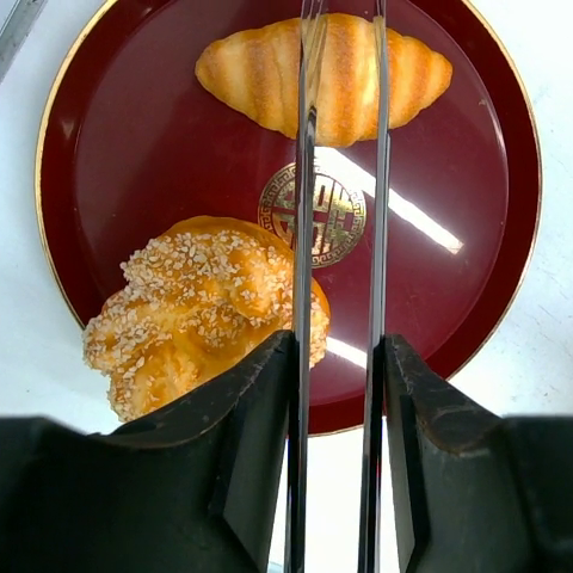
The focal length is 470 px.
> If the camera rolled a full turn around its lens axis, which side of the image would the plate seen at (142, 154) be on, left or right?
left
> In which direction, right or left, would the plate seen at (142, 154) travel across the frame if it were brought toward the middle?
right
